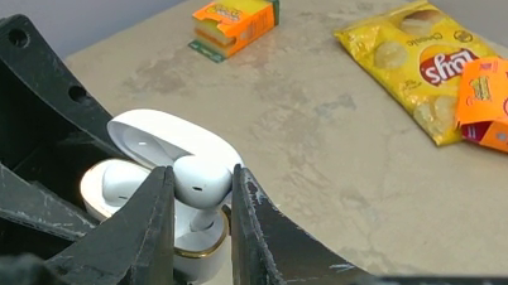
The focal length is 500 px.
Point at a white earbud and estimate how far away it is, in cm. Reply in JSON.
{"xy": [123, 179], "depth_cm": 16.2}
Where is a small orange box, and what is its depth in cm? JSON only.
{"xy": [504, 114], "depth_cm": 53.2}
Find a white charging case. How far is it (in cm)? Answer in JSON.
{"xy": [153, 136], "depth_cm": 16.5}
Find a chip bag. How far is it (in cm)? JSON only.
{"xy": [412, 48], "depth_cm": 66.2}
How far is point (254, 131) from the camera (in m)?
0.624
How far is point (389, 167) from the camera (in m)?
0.565
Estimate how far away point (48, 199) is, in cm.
16.1
